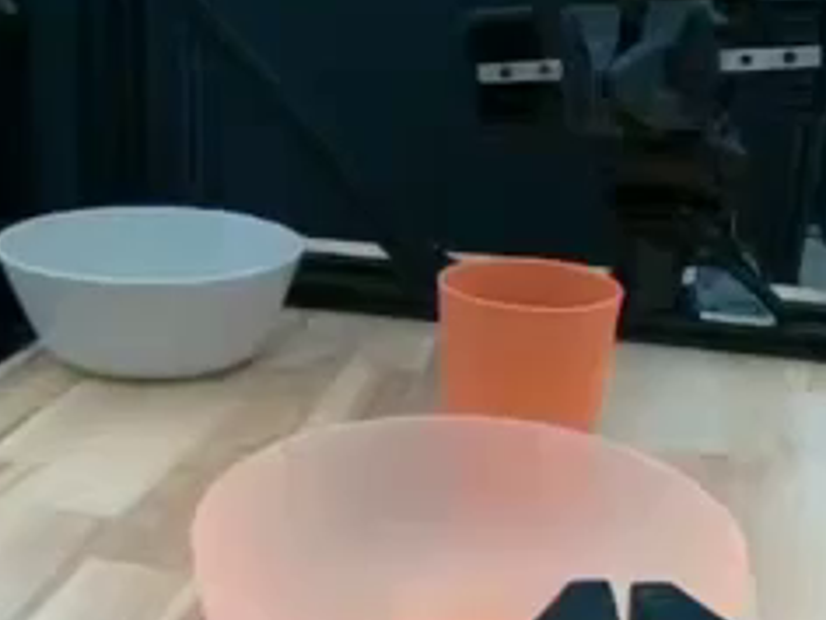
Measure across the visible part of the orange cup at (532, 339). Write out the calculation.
True size ≈ 7.7 cm
Opposite edges: (439, 327), (609, 350)
Size in pixels = √((609 - 439)² + (350 - 327)²) = 172 px
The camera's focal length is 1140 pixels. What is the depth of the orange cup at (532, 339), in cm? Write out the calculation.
Distance = focal length · true size / size in pixels = 1140 · 7.7 / 172 = 51.0 cm
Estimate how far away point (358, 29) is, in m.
1.264
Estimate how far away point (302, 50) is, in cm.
128.8
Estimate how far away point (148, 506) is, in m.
0.495
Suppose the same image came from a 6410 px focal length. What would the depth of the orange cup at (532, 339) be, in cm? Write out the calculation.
Distance = focal length · true size / size in pixels = 6410 · 7.7 / 172 = 287.0 cm
